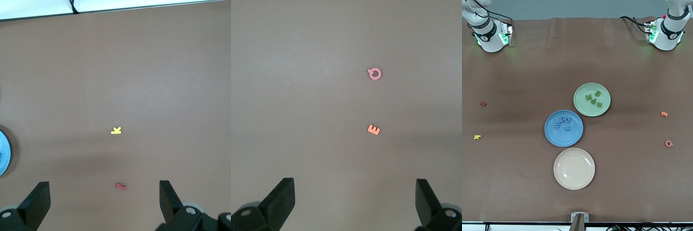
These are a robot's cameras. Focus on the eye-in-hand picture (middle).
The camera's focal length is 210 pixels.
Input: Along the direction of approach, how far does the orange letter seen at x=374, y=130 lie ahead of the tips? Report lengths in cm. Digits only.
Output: 43.3
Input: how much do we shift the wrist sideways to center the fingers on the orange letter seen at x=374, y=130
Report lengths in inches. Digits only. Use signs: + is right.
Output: 1.1
